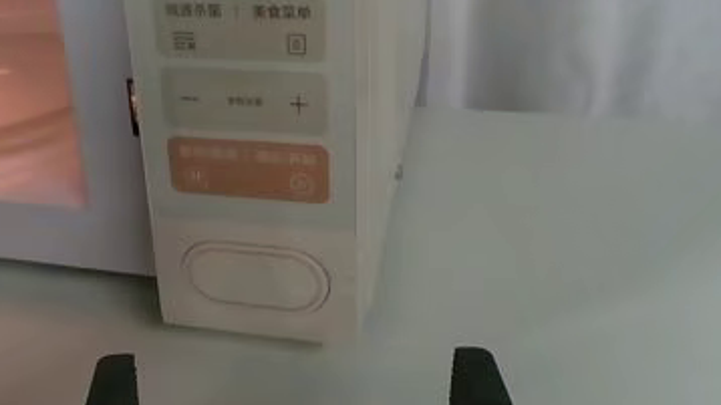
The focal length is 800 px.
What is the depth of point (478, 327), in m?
0.34
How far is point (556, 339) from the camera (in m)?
0.33
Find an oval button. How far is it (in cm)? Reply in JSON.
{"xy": [250, 277], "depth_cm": 30.4}
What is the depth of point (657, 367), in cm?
30.9
